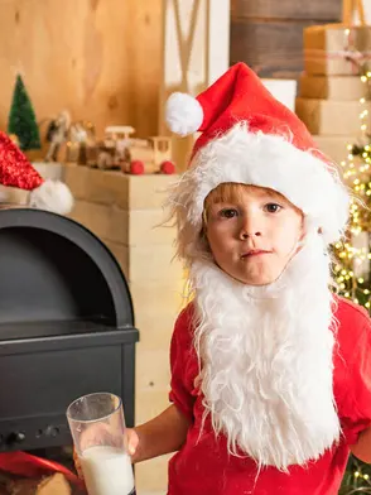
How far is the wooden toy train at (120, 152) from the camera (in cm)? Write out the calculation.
Opposite edges: (59, 150), (176, 169)
Actual size ≈ 36.4 cm
Apparent size = √((176 - 59)² + (169 - 150)²) = 119 px
Focal length ≈ 1070 px
Depth = focal length · actual size / apparent size = 1070 · 36.4 / 119 = 327.3 cm
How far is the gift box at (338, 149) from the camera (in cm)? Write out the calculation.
Opposite edges: (313, 139), (365, 140)
Actual size ≈ 16.8 cm
Apparent size = √((365 - 313)² + (140 - 139)²) = 52 px
Depth = focal length · actual size / apparent size = 1070 · 16.8 / 52 = 345.7 cm
